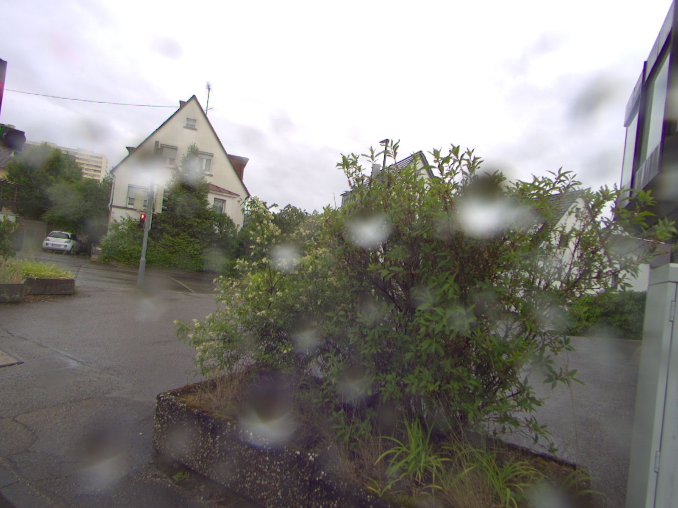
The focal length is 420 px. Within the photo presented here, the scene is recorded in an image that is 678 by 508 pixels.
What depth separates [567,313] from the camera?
224 centimetres

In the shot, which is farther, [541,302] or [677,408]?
[677,408]

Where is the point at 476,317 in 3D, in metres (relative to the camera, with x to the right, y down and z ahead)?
(0.61, 0.27, 1.88)

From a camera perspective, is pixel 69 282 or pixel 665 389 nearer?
pixel 665 389

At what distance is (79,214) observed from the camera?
28544 millimetres

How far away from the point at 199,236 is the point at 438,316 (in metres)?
24.3

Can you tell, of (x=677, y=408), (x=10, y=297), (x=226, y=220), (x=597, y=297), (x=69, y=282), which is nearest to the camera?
(x=597, y=297)

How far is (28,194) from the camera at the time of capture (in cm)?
3501

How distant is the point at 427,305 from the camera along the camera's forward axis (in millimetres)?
2076

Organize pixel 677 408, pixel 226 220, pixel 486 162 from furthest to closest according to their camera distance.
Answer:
pixel 226 220
pixel 677 408
pixel 486 162

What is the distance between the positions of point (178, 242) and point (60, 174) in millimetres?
20692

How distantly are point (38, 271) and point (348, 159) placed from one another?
26.6 feet

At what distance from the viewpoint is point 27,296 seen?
7.56m

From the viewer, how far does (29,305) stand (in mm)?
7039

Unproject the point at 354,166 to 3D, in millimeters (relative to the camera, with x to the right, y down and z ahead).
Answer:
(90, -494, 2465)

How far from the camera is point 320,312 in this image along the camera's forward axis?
3.05m

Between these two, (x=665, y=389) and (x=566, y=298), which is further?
(x=665, y=389)

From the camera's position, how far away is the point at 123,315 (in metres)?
7.34

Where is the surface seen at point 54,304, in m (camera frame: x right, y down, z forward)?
(-5.26, 0.89, 7.51)

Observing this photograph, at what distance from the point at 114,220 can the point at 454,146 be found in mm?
25715

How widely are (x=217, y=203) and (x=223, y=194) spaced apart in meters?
1.66

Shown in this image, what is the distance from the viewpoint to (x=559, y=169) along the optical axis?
260 centimetres

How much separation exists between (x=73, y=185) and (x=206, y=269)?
15.3 metres
